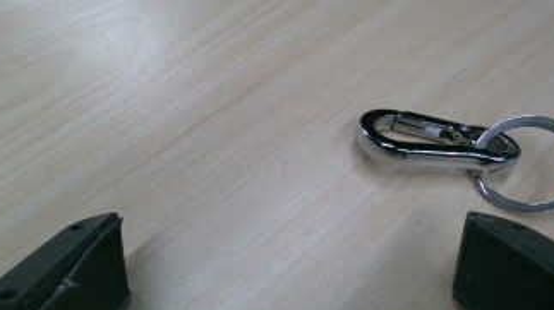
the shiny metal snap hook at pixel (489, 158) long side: 1.8 inches
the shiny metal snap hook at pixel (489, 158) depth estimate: 4.3 inches
